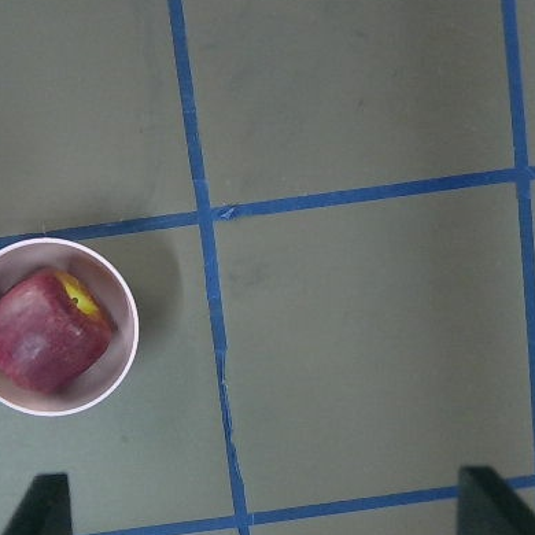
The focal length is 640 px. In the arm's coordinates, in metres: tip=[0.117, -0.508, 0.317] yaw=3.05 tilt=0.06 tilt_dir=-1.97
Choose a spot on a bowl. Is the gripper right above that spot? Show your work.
Bowl: pixel (15, 261)
Where the gripper would land: (224, 314)
Offset right in the picture ~ -0.144 m
Offset up in the picture ~ 0.045 m
Picture right, in the arm's axes = (cos(yaw), sin(yaw)) = (cos(3.05), sin(3.05)) = (-0.996, 0.091)
Picture up, in the arm's axes = (-sin(yaw), cos(yaw)) = (-0.091, -0.996)
Move = offset right * picture right + offset up * picture up = -0.144 * (-0.996, 0.091) + 0.045 * (-0.091, -0.996) = (0.139, -0.058) m
Target = tip + move = (0.117, -0.508) + (0.139, -0.058) = (0.256, -0.566) m
Length of the move = sqrt(0.139**2 + (-0.058)**2) = 0.151 m
Lined up (within 0.02 m)? 0.151 >= 0.02, so no
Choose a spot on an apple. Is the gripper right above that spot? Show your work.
Apple: pixel (47, 329)
Where the gripper would land: (224, 314)
Offset right in the picture ~ -0.116 m
Offset up in the picture ~ 0.001 m
Picture right, in the arm's axes = (cos(yaw), sin(yaw)) = (cos(3.05), sin(3.05)) = (-0.996, 0.091)
Picture up, in the arm's axes = (-sin(yaw), cos(yaw)) = (-0.091, -0.996)
Move = offset right * picture right + offset up * picture up = -0.116 * (-0.996, 0.091) + 0.001 * (-0.091, -0.996) = (0.115, -0.012) m
Target = tip + move = (0.117, -0.508) + (0.115, -0.012) = (0.232, -0.520) m
Length of the move = sqrt(0.115**2 + (-0.012)**2) = 0.116 m
Lined up (within 0.02 m)? 0.116 >= 0.02, so no
